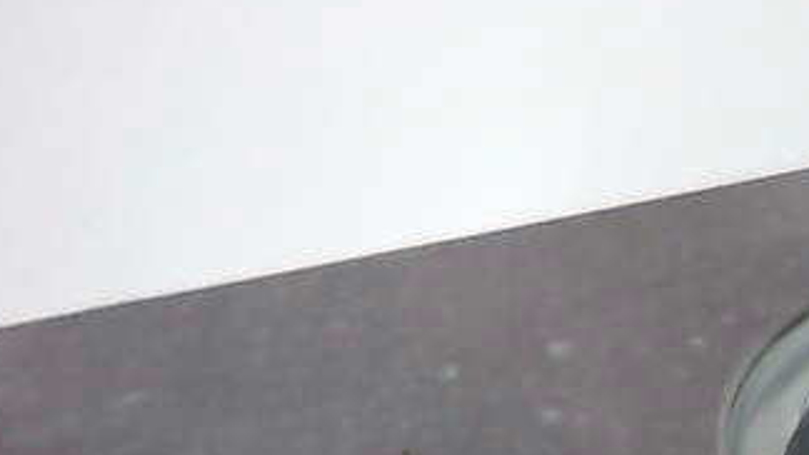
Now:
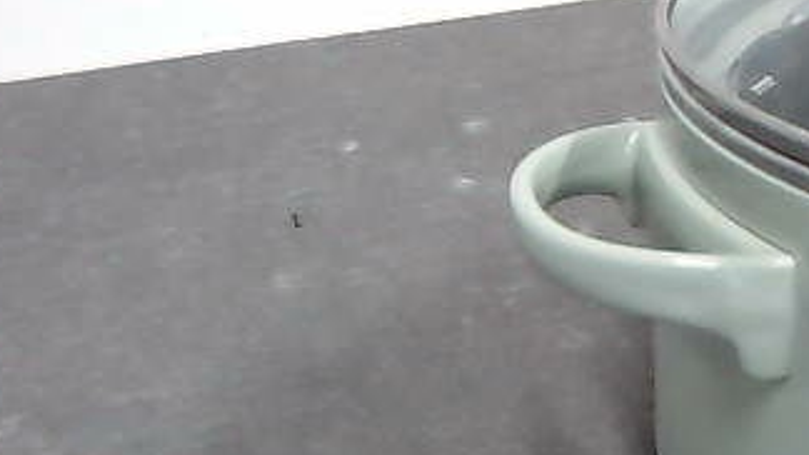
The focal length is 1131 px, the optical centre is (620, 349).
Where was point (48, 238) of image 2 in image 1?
out of view
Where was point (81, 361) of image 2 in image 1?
out of view
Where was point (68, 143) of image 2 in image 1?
[206, 369]
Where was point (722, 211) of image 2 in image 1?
out of view
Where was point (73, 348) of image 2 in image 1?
out of view
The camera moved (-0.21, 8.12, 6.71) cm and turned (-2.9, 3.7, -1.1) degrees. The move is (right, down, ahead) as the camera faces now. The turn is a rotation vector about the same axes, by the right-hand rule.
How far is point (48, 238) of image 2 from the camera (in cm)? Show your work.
In image 1: out of view, so can't triangulate
Depth ≈ 50.9 cm
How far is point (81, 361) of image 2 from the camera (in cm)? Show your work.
In image 1: out of view, so can't triangulate
Depth ≈ 42.1 cm
